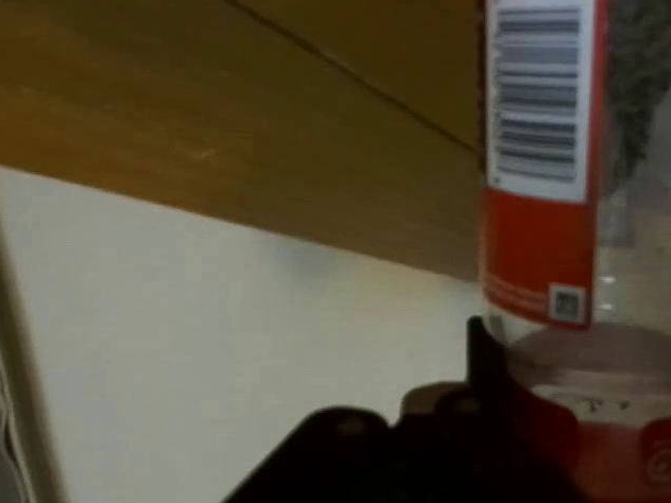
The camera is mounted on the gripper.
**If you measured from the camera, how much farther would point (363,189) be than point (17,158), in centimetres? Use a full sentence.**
The front-to-back separation from point (17,158) back to point (363,189) is 8.4 cm.

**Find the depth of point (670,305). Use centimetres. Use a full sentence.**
The estimated depth of point (670,305) from the camera is 12.1 cm.

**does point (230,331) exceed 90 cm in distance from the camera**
no

